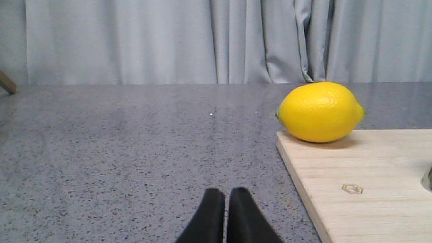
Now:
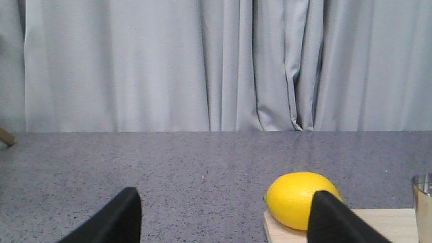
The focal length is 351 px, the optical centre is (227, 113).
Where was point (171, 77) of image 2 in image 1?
[176, 24]
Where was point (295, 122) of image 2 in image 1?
[306, 73]
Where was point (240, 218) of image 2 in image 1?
[251, 142]
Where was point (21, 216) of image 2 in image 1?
[21, 141]
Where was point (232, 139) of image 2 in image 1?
[240, 88]
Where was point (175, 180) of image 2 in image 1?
[182, 116]
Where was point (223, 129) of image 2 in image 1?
[231, 81]
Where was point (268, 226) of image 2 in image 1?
[281, 142]
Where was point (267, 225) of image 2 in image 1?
[281, 141]
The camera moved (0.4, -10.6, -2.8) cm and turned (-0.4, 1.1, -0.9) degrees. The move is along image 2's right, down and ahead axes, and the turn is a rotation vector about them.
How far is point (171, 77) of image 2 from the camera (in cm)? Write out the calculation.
Same point in image 1: (176, 24)
Lens distortion: small
Without the rotation = (176, 24) rotated by (0.4, -1.1, 0.9) degrees = (170, 20)
Shift in y = 20 - 77 = -57 px
Pixels from centre = 20 - 113 = -93 px
Depth = (focal length · move down - pixels from centre · move ahead) / shift = (351 · (-10.6) - (-93) · (-2.8)) / (-57) = (-3720.6 - 260.4) / (-57) = -3981 / (-57) = 69.8 cm
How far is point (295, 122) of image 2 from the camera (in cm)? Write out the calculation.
Same point in image 1: (306, 73)
Lens distortion: small
Without the rotation = (306, 73) rotated by (0.4, -1.1, 0.9) degrees = (300, 72)
Shift in y = 72 - 122 = -50 px
Pixels from centre = 72 - 113 = -41 px
Depth = (focal length · move down - pixels from centre · move ahead) / shift = (351 · (-10.6) - (-41) · (-2.8)) / (-50) = (-3720.6 - 114.8) / (-50) = -3835.4 / (-50) = 76.7 cm
